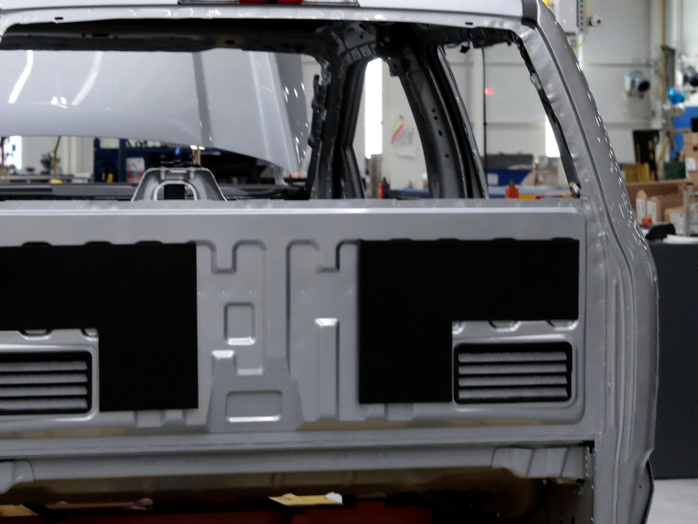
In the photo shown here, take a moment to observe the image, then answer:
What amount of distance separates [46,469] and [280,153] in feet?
7.61

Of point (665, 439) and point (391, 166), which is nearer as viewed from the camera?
point (665, 439)

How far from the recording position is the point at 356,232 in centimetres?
397

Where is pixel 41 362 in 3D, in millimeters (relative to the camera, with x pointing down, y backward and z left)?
(208, -3739, 631)

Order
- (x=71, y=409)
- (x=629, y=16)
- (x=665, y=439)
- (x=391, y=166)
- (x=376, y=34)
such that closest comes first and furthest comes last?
(x=71, y=409) → (x=376, y=34) → (x=665, y=439) → (x=391, y=166) → (x=629, y=16)

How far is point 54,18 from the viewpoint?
12.8 feet

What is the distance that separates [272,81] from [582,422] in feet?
7.46

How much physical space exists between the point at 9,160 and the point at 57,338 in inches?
723

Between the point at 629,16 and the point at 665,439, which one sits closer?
the point at 665,439

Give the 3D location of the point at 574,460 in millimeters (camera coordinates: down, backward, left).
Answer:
(443, -4174, -501)

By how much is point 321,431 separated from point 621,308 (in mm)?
732

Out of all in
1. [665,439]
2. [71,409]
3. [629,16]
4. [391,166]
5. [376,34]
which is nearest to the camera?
[71,409]

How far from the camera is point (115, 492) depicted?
4064 millimetres

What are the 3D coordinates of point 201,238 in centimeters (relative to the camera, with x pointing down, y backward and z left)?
(-5, -383, 31)

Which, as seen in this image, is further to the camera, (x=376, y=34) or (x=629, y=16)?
(x=629, y=16)

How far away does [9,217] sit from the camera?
12.1ft

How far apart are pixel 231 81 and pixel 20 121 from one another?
0.70m

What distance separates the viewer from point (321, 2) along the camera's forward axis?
4096mm

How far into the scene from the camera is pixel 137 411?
380cm

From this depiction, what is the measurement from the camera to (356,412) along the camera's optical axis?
396 centimetres

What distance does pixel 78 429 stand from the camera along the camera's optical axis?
3.77 meters

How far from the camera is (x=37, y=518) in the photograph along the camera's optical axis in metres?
4.56

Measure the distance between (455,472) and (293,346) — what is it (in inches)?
23.3
